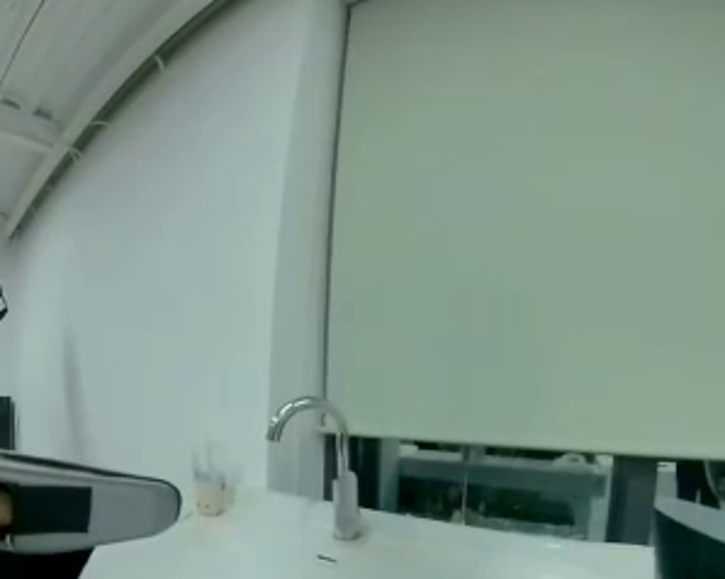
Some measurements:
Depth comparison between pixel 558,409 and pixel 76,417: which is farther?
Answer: pixel 76,417
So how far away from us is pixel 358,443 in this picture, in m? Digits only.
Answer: 0.911
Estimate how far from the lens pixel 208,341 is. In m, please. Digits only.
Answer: 0.836
